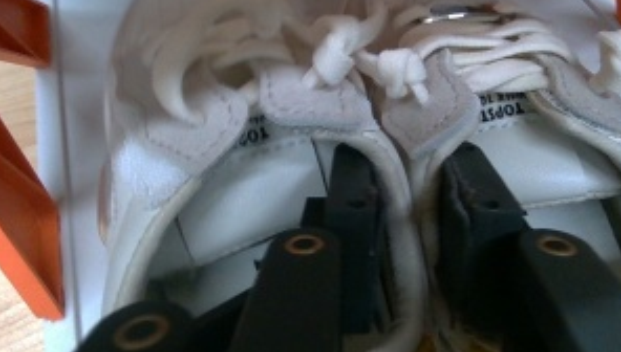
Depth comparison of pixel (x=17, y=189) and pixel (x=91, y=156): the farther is pixel (x=91, y=156).
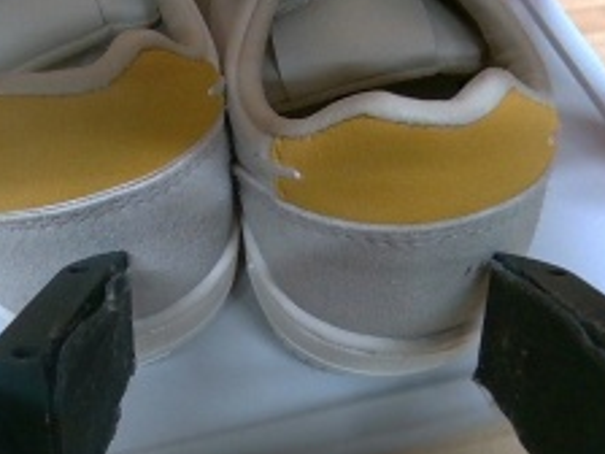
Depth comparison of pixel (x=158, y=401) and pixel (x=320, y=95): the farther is pixel (x=158, y=401).
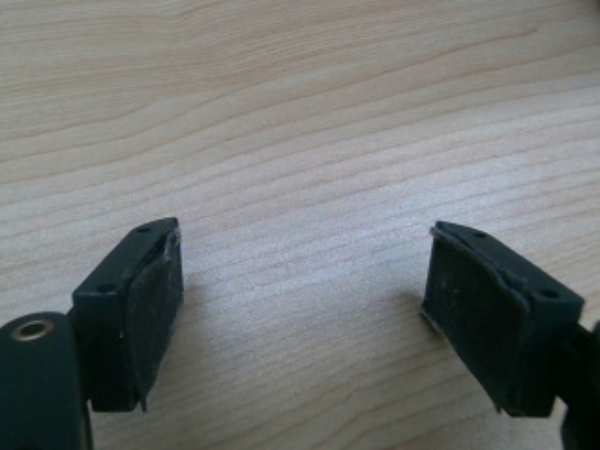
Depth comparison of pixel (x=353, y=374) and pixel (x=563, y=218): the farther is pixel (x=563, y=218).
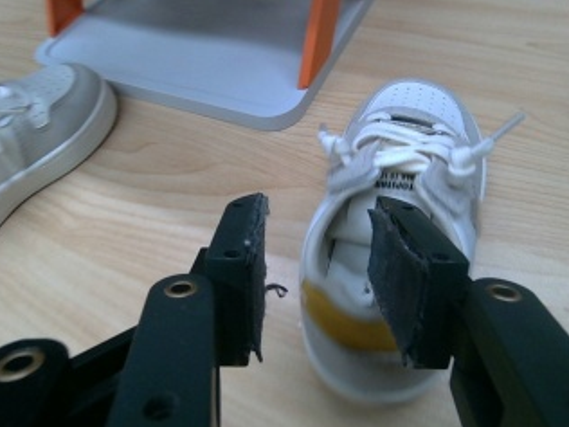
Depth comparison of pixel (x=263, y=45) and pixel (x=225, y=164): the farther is pixel (x=263, y=45).
